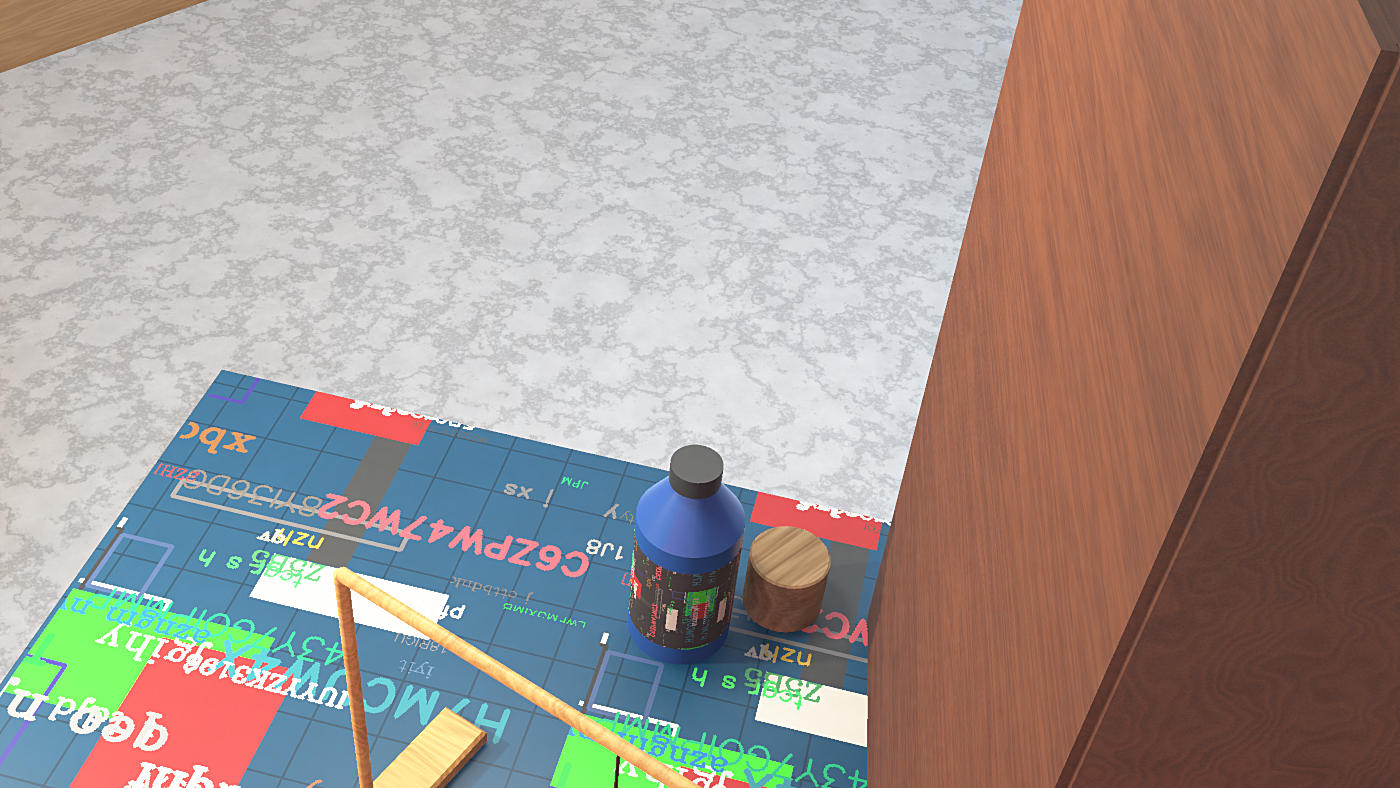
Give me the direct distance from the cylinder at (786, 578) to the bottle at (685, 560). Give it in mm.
90 mm
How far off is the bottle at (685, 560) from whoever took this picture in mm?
858 mm
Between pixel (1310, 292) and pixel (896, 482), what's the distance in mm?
1967 mm
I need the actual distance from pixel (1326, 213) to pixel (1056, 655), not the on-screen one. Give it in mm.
202 mm
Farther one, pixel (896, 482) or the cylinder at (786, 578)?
pixel (896, 482)
